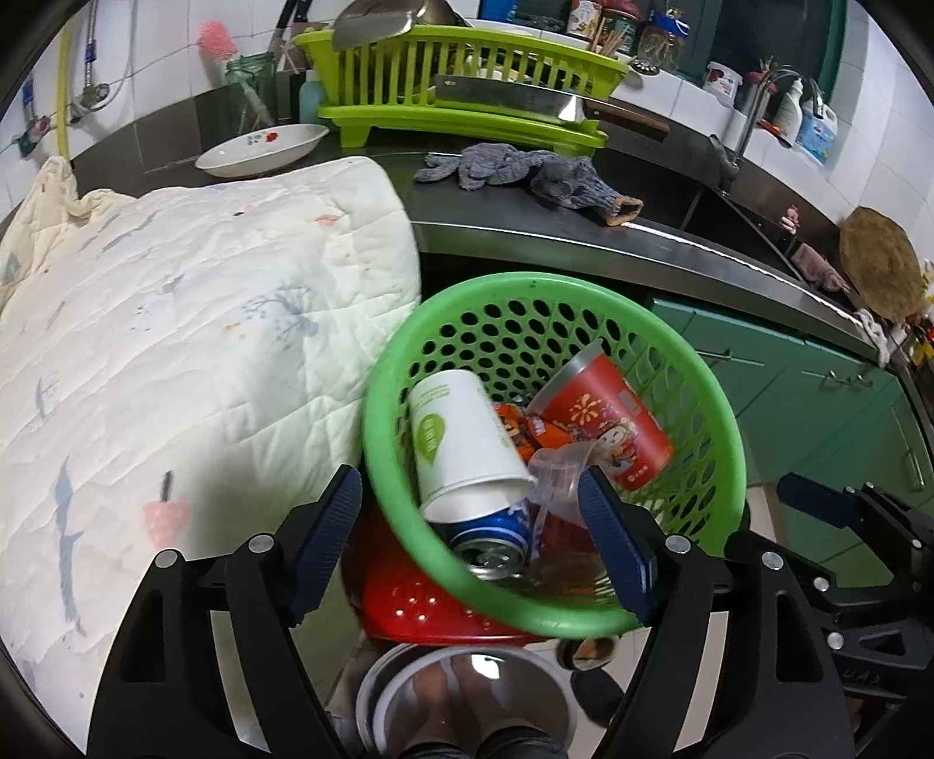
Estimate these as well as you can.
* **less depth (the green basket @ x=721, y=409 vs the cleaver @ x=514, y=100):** green basket
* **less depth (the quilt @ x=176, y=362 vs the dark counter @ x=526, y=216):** quilt
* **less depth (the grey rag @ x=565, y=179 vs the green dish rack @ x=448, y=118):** grey rag
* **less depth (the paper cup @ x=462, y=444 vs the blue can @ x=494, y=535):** paper cup
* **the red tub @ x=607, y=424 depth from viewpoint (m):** 0.261
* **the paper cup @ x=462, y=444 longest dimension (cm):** 10.2
